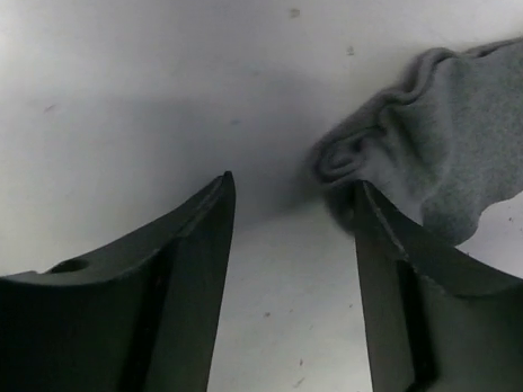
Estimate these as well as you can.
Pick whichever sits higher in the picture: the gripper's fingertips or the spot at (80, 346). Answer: the gripper's fingertips
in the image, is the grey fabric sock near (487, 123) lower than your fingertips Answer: no
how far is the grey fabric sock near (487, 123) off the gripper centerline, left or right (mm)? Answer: 84 mm right
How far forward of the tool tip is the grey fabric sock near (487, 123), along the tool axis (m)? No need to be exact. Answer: 0.05 m
